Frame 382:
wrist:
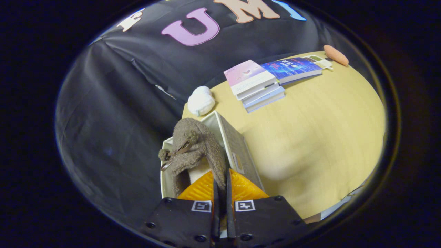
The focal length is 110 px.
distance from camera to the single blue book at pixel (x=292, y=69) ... 35 centimeters.
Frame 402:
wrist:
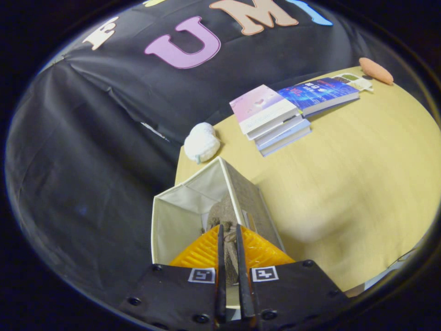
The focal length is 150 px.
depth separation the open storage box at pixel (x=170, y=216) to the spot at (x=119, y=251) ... 6 centimeters.
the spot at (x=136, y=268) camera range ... 38 centimeters.
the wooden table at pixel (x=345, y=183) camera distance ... 25 centimeters.
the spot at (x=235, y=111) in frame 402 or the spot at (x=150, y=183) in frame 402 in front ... The spot at (x=235, y=111) in frame 402.
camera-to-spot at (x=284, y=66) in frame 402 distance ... 56 centimeters.
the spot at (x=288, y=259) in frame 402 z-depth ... 7 centimeters.
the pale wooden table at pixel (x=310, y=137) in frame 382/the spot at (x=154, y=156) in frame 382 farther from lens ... The spot at (x=154, y=156) in frame 382.
